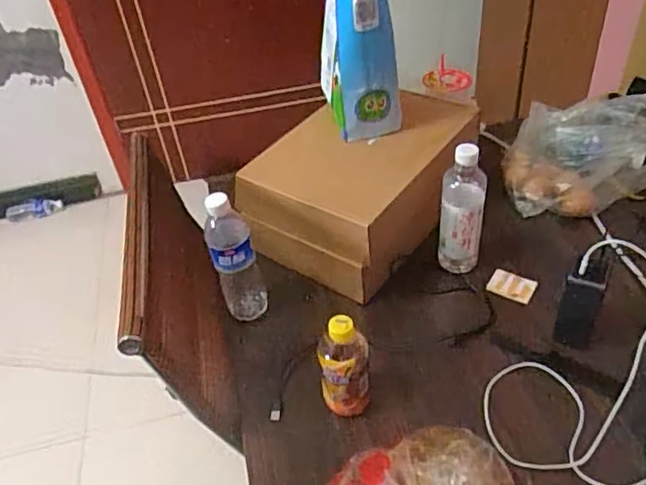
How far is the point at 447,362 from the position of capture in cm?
83.3

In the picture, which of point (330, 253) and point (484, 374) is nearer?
point (484, 374)

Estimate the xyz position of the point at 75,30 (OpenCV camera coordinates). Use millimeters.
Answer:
(-902, -772, 2115)

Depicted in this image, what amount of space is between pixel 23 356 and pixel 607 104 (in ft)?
6.073

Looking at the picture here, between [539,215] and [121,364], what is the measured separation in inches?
53.99

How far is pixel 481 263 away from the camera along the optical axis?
95.8 centimetres

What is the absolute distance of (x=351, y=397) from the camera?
0.757m

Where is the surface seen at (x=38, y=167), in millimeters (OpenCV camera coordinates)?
(-1190, -315, 2433)

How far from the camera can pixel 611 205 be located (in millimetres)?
1027

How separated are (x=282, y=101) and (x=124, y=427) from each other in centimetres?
141.2

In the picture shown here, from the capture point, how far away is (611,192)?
1.025 meters

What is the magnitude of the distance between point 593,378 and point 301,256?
462 mm

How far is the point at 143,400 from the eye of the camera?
1.760 metres

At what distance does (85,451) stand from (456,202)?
1.359 meters

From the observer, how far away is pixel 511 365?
0.819 metres

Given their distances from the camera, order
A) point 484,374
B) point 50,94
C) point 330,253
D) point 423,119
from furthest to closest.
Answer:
point 50,94, point 423,119, point 330,253, point 484,374

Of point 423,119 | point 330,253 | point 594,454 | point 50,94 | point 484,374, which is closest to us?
point 594,454

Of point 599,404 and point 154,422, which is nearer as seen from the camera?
point 599,404

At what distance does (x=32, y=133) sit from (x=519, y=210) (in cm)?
203.1

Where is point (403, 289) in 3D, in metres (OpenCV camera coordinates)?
(0.132, 0.077, 0.960)

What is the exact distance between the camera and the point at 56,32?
2.103 m

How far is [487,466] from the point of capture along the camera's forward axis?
2.193 feet
